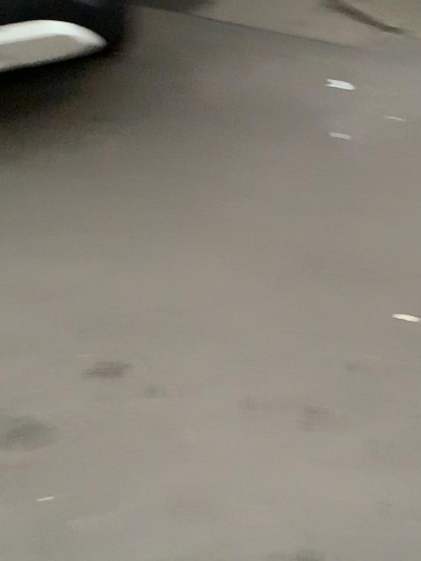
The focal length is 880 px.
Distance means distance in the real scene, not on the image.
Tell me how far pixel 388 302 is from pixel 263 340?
0.33m

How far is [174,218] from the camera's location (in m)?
2.42

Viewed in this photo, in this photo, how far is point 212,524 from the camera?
1.62 meters

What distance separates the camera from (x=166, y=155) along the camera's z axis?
2701 mm

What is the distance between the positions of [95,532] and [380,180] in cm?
136

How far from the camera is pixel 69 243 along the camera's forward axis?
2339 millimetres

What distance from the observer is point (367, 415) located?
1819 millimetres

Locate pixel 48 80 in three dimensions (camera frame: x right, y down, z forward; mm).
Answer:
(-585, -725, 3189)

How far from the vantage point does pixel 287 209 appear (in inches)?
95.6

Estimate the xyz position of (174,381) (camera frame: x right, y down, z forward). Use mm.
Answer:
(-75, 214, 1918)

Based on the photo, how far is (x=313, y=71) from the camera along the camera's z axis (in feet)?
10.3

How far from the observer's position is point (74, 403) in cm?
188

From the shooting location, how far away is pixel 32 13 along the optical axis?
2536 mm

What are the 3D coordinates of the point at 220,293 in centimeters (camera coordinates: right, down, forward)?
(3, 3, 215)
